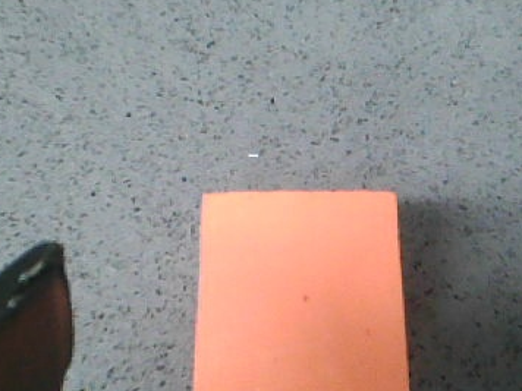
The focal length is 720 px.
Is moving up or moving down in the wrist cam view what aims the gripper at the orange cube?
down
How deep is the orange cube relative to the fingertips, in the gripper's pointing direction? [meters]
0.065 m
How far do I shift left or right to line up with the orange cube? [meters]
0.004 m left
